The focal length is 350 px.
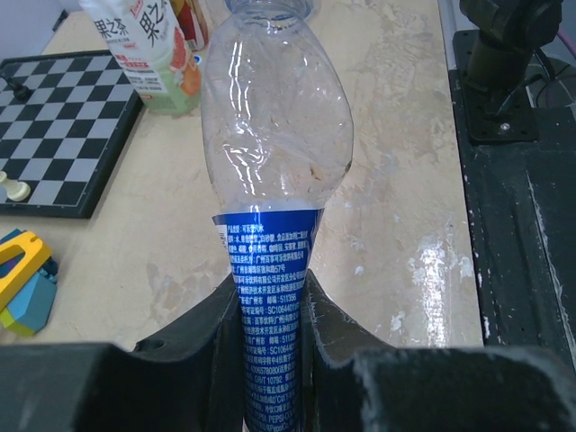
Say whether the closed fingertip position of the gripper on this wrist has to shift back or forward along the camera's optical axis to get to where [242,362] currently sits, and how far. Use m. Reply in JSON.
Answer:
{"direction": "back", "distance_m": 0.036}

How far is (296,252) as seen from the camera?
10.3 cm

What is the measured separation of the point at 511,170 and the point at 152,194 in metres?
0.412

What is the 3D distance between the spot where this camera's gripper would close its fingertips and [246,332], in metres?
0.047

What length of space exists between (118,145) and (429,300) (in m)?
0.428

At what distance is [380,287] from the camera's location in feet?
1.097

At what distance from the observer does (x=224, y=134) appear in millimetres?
105

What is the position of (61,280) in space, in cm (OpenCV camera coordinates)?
(-26.2, 6.9, 39.2)

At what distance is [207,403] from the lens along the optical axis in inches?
2.72

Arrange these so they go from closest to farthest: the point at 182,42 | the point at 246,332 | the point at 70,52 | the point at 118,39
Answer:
the point at 246,332, the point at 118,39, the point at 182,42, the point at 70,52

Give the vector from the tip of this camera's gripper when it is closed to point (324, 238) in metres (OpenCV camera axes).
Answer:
(0.040, -0.003, 0.221)

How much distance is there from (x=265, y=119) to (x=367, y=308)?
261mm

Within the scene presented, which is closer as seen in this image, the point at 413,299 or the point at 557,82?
the point at 413,299

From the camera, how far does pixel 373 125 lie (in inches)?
17.20

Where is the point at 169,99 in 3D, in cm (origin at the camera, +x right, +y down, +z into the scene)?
(-16.7, -16.1, 46.9)

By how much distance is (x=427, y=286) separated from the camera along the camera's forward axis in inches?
12.90

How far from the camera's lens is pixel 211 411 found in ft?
0.242

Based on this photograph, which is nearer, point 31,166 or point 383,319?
point 383,319

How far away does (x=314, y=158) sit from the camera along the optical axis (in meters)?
0.109

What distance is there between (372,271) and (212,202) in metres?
0.199

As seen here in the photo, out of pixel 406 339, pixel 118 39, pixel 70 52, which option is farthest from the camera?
pixel 70 52

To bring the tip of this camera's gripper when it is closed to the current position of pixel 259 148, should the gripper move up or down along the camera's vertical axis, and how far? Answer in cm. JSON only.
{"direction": "up", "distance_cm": 4.5}

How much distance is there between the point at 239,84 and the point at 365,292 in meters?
0.268

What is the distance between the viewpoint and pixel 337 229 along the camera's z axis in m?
0.372

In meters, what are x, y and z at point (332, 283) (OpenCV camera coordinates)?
(0.038, 0.063, 0.344)

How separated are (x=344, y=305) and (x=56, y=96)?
0.532 meters

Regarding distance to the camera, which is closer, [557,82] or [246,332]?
[246,332]
